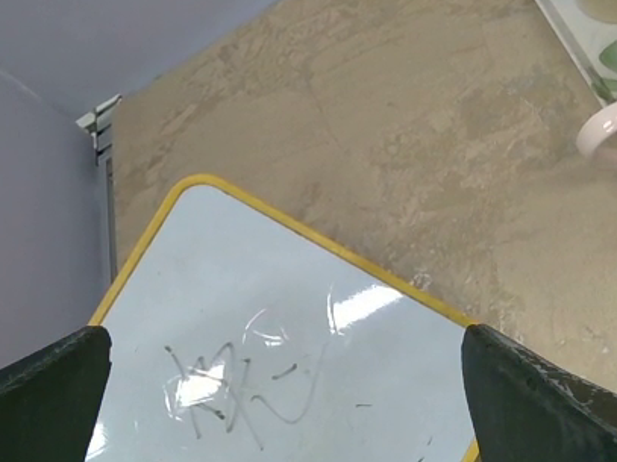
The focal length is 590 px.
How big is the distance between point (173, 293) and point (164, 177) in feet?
0.858

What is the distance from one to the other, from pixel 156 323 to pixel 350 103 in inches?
9.92

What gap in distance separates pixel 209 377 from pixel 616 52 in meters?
0.324

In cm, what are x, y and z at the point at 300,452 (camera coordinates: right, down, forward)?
(-0.4, 11.4, 30.2)

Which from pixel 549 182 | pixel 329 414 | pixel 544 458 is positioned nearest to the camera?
pixel 544 458

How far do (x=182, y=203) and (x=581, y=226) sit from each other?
233 mm

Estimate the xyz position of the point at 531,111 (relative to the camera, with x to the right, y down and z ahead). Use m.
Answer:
(0.150, -0.081, 0.396)

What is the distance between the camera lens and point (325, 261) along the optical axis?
31.8 cm

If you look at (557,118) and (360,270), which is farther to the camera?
(557,118)

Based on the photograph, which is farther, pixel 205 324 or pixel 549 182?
pixel 549 182

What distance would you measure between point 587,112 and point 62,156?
0.506 metres

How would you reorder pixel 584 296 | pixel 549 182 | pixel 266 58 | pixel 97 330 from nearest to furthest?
pixel 97 330
pixel 584 296
pixel 549 182
pixel 266 58

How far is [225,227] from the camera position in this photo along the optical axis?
32.1 cm

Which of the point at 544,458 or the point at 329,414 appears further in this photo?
the point at 329,414

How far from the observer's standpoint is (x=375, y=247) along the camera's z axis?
1.354 ft

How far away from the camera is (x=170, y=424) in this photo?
304 mm

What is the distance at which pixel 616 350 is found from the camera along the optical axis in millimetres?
313

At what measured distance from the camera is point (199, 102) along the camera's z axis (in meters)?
0.577

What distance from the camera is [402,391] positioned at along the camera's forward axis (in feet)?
1.008

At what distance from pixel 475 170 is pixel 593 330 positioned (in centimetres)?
13.1

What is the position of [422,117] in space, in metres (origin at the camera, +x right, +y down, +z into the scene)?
(0.084, -0.084, 0.438)

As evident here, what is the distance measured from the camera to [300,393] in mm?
307

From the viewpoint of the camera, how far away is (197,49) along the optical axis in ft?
2.034
